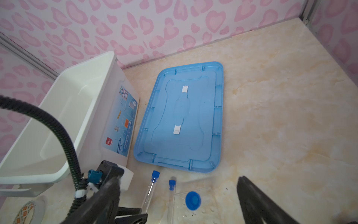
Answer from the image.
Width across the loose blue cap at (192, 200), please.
1.7 centimeters.

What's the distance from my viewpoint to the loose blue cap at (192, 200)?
13.5 centimeters.

